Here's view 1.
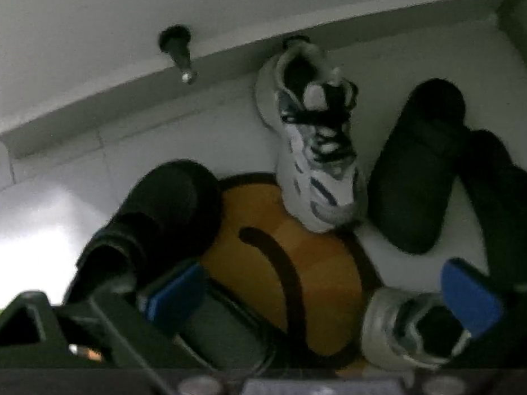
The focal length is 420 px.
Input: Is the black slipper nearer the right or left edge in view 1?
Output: right
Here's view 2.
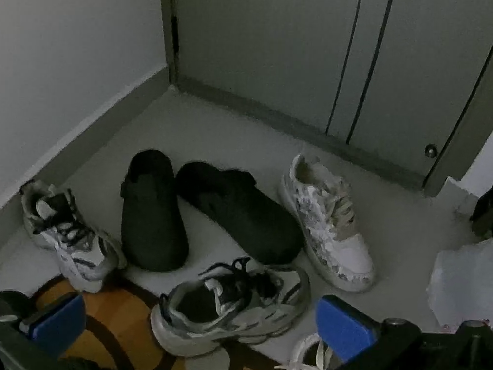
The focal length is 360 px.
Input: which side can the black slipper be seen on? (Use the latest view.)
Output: left
